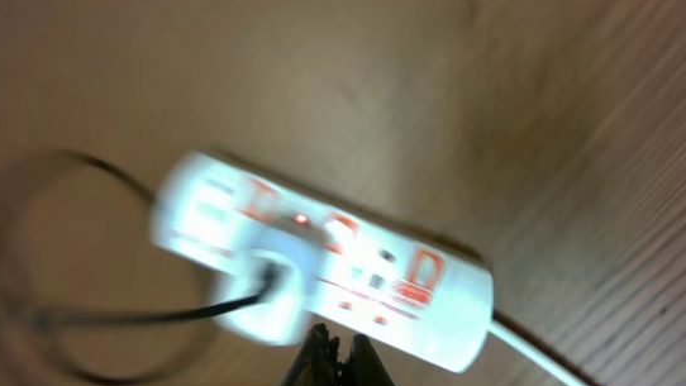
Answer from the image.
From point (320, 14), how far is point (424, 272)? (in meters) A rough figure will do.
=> Around 0.17m.
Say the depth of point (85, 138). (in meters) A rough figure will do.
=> The depth is 0.30m.
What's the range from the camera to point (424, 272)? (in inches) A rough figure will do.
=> It's 10in away.
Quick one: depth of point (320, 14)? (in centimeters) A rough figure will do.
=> About 26cm from the camera.
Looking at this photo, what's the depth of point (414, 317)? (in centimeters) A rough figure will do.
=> I'd say 25cm.
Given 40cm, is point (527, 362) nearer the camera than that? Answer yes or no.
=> Yes.
